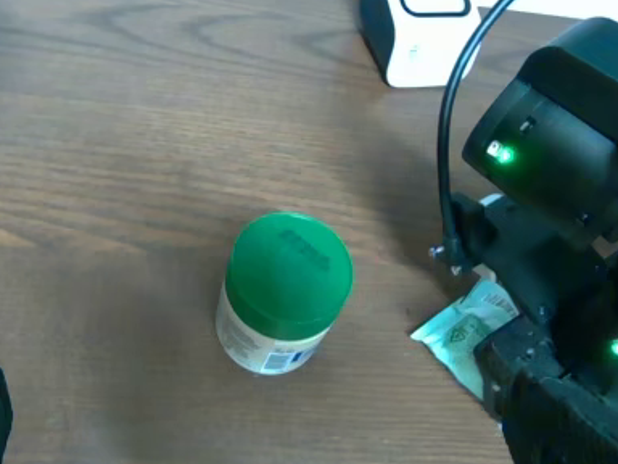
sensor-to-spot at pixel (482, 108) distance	51.6 cm
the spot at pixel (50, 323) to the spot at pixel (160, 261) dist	7.9 cm
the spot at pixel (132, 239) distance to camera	35.3 cm
